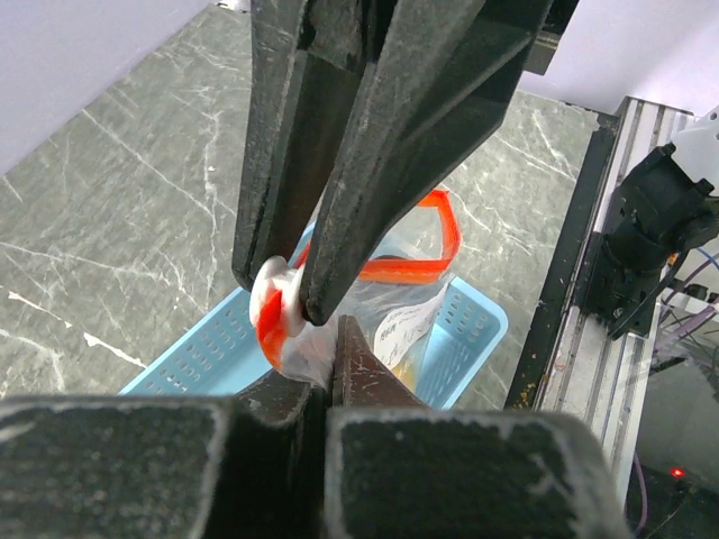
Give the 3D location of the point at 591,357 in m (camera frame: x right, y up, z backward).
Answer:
(0.242, -0.089, -0.453)

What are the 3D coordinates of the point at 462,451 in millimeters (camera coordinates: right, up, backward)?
(8, -13, -32)

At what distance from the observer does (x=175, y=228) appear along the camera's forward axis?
543 mm

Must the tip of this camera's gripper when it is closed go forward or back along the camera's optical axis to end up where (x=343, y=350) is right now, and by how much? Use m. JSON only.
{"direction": "back", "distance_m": 0.033}

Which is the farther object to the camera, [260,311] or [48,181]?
[48,181]

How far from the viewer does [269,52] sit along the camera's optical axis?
0.270 ft

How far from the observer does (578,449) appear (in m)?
0.033

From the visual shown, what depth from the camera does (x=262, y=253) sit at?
93 mm

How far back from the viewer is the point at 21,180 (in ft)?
1.926

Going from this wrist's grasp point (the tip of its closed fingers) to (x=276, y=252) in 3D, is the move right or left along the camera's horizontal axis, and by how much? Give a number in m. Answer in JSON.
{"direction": "left", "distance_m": 0.019}

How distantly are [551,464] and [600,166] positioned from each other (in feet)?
2.170

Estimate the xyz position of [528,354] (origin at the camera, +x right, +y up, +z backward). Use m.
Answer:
(0.182, -0.088, -0.468)

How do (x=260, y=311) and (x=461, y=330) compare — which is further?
(x=461, y=330)

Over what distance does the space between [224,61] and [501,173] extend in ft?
1.584

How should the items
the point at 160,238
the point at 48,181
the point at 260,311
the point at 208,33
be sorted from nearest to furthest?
1. the point at 260,311
2. the point at 160,238
3. the point at 48,181
4. the point at 208,33

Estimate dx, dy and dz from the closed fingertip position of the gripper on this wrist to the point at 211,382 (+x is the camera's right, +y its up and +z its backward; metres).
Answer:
(-0.149, -0.092, -0.292)

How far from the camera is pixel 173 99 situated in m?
0.669

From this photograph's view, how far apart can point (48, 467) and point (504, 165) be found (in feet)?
2.043

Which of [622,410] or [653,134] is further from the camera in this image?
[653,134]

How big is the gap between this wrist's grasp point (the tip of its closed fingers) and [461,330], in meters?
0.313

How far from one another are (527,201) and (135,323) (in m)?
0.489

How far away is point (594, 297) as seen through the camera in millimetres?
482

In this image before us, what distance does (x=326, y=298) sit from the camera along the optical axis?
0.090m

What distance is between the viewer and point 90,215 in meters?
0.556

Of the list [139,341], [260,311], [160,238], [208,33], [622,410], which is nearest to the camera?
[260,311]

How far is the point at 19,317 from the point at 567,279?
24.52 inches

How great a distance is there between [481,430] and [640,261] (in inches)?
20.52
